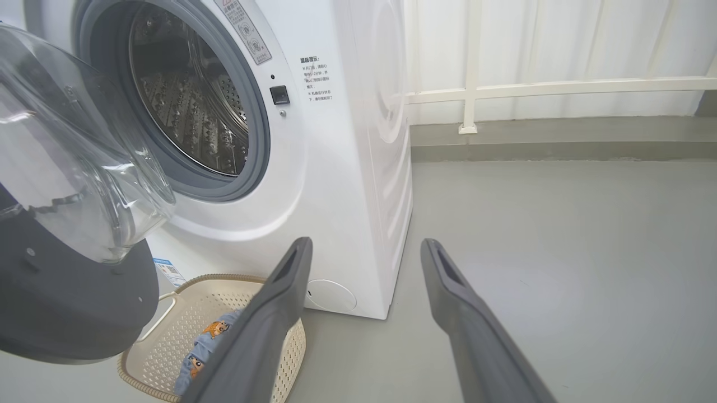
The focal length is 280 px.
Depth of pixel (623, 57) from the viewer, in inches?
About 36.1 inches.
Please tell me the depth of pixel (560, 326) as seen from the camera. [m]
Estimated at 0.522 metres.
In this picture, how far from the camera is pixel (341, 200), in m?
That's 0.402 metres.
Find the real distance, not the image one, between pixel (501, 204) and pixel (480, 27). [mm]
Estimated: 660 millimetres.
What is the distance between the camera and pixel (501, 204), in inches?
Estimated at 33.7 inches.
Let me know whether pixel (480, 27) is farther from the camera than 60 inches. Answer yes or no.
No
